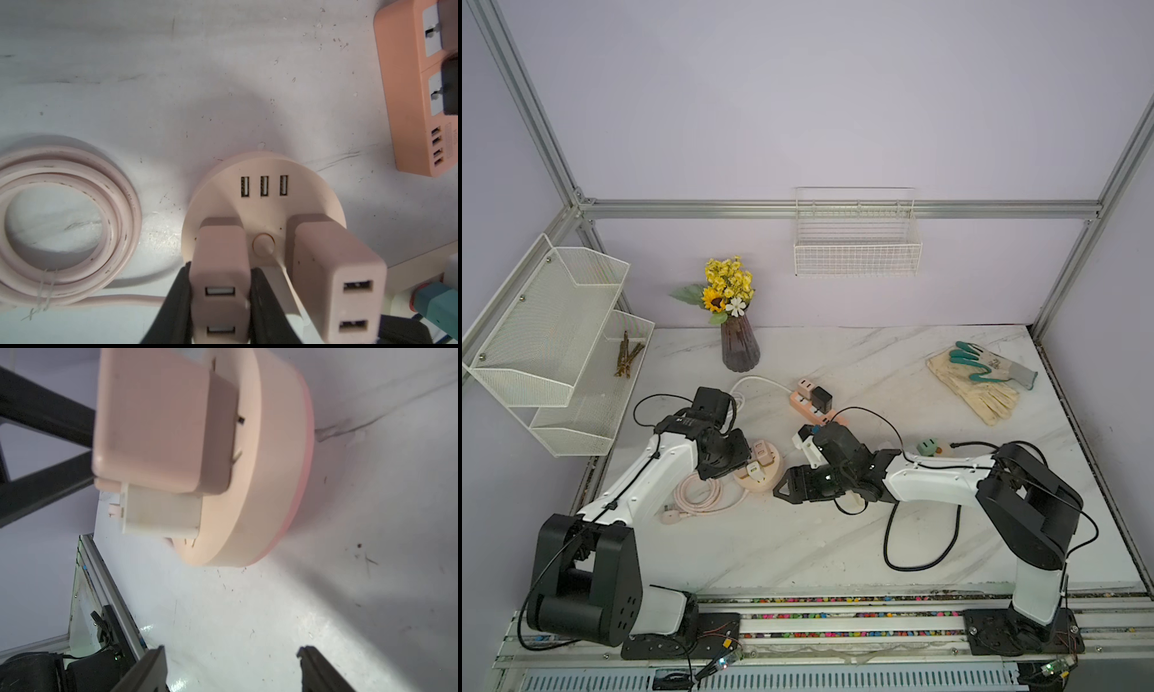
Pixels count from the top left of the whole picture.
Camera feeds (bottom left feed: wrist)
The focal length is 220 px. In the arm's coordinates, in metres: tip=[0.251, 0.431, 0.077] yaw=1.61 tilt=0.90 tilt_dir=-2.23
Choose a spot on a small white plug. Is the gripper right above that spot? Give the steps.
Small white plug: pixel (161, 511)
Going straight down, the gripper lands at: (294, 627)
Error right in the picture ≈ -0.023 m
Error up in the picture ≈ 0.061 m
Picture right, in the arm's axes = (cos(yaw), sin(yaw)) = (cos(1.61), sin(1.61)) = (-0.039, 0.999)
Picture up, in the arm's axes = (-sin(yaw), cos(yaw)) = (-0.999, -0.039)
Move = error right · picture right + error up · picture up = -0.023 · (-0.039, 0.999) + 0.061 · (-0.999, -0.039) = (-0.060, -0.025) m
New position = tip + move = (0.251, 0.431) + (-0.060, -0.025) = (0.191, 0.406) m
Distance to move = √((-0.060)² + (-0.025)²) = 0.065 m
Lined up (within 0.02 m)? 0.065 ≥ 0.02, so no
